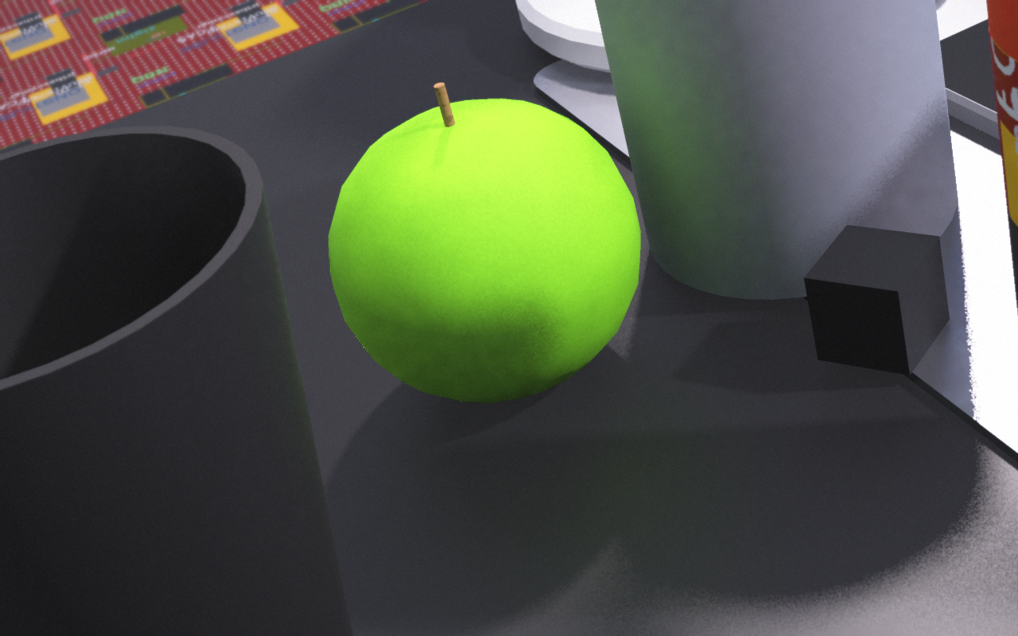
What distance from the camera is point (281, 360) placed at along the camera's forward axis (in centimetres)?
33.1

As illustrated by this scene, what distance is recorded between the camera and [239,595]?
1.092ft

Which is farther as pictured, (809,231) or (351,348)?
(351,348)

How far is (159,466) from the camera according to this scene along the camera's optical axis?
1.012 feet

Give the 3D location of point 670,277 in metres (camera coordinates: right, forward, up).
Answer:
(0.042, 0.481, 0.010)

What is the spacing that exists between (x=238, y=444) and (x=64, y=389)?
0.126ft

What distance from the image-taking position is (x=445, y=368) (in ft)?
1.385

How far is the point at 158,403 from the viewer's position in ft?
0.993

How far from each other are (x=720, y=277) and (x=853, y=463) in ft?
0.245

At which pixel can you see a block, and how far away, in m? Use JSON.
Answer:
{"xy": [877, 299], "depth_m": 0.411}

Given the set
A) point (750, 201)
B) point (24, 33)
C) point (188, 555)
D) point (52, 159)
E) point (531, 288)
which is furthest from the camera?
point (24, 33)

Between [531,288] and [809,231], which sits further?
[809,231]

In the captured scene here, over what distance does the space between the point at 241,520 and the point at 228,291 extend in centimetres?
4.4

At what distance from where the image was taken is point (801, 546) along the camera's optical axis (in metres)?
0.383

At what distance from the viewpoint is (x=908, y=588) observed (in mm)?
366

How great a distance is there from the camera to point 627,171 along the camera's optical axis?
0.534m

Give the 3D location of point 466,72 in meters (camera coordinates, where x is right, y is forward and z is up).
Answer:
(-0.014, 0.616, 0.081)

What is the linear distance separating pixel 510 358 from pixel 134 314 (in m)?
0.088
